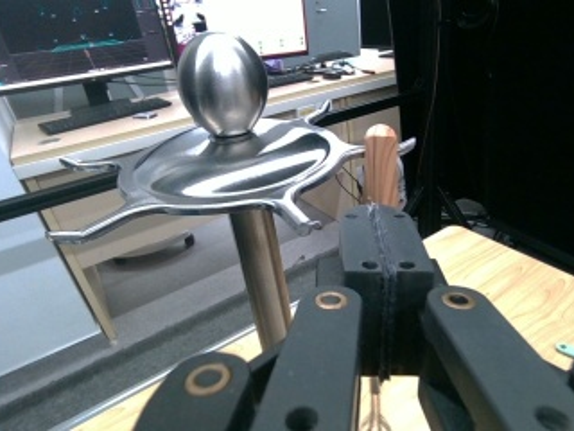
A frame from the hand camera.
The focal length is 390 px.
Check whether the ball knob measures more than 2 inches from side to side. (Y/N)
N
